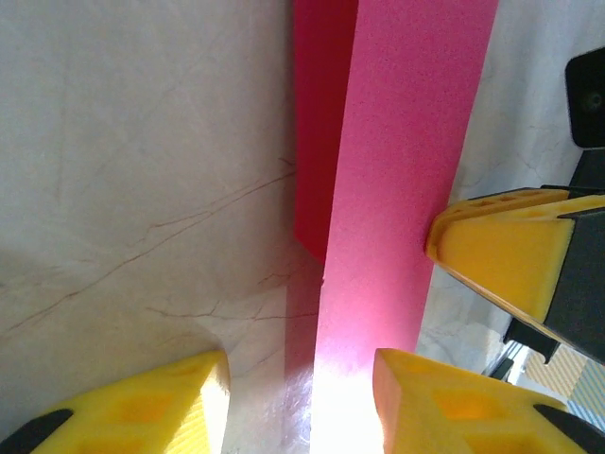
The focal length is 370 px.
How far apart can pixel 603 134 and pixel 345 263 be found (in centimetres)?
14.9

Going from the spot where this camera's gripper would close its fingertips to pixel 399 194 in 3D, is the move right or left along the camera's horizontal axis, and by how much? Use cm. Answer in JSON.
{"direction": "right", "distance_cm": 3.0}

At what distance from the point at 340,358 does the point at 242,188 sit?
0.073m

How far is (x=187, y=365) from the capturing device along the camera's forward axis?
8.1 centimetres

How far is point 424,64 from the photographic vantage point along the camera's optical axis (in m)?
0.099

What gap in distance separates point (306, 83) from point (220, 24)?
0.073 feet

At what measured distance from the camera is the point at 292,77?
0.078 m

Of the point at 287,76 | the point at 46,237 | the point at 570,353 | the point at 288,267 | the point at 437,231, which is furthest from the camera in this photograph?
the point at 570,353

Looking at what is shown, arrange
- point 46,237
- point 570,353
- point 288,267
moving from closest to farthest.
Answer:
point 46,237, point 288,267, point 570,353

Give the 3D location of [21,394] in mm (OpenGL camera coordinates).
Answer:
(-46, -28, -61)

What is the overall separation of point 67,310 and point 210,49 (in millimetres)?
51

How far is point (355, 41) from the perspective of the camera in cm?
7.5

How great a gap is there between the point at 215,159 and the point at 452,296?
184mm

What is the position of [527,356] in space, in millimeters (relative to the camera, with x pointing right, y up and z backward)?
(400, -222, -637)

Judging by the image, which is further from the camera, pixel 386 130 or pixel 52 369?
pixel 386 130

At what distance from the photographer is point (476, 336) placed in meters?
0.298

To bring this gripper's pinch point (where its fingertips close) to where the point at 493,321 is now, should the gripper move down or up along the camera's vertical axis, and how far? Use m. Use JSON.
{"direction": "down", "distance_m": 0.047}

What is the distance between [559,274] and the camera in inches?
4.47

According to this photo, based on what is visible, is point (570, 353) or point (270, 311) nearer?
point (270, 311)

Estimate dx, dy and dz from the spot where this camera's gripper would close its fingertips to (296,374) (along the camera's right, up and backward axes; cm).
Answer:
(-0.1, -1.2, -2.8)

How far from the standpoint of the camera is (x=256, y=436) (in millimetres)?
116

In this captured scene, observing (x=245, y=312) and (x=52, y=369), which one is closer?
(x=52, y=369)

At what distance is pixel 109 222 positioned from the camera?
62 mm

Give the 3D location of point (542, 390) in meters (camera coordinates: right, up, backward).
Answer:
(0.434, -0.287, -0.651)

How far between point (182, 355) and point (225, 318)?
0.012 metres

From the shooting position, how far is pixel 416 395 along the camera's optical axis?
2.64 inches

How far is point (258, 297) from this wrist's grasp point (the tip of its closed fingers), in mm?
21
